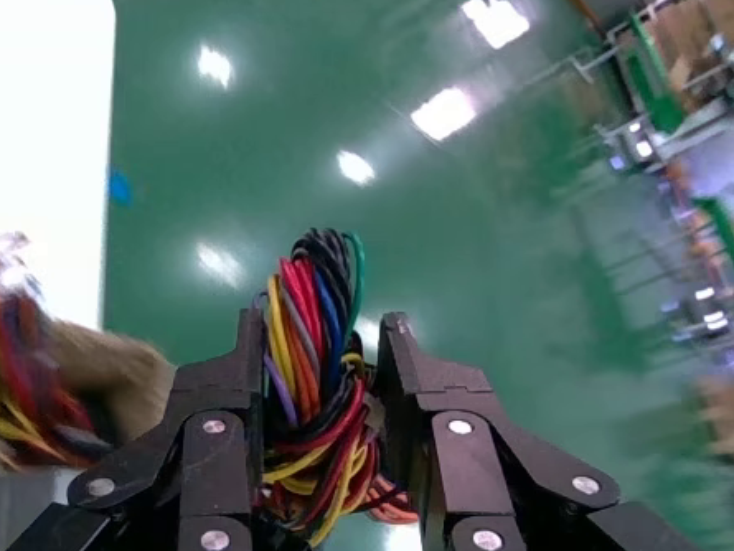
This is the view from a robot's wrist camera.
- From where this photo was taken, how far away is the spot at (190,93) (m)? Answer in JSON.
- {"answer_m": 1.99}
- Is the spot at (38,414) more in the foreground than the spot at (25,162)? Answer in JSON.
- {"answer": true}
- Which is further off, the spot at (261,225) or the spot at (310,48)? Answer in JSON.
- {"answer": "spot at (310,48)"}
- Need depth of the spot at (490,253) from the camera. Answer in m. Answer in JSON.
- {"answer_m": 3.10}
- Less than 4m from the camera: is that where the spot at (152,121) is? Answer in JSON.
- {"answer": true}
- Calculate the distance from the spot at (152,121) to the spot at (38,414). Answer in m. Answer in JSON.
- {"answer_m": 1.56}
